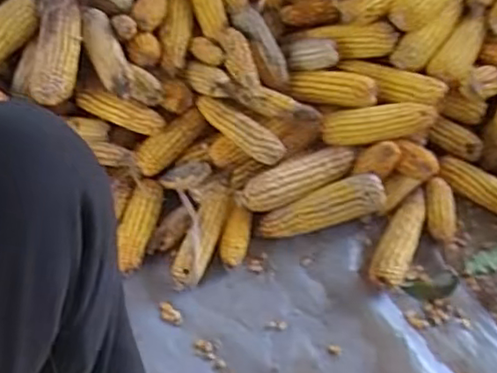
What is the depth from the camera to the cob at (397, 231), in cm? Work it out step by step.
Opposite edges: (420, 189), (385, 285)
True size parallel to the image plane: about 12.5 cm
Apparent size = sqrt((420 - 385)^2 + (285 - 189)^2) = 102 px
Focal length: about 610 px
Distance from the camera = focal length * true size / apparent size = 610 * 12.5 / 102 = 74.8 cm
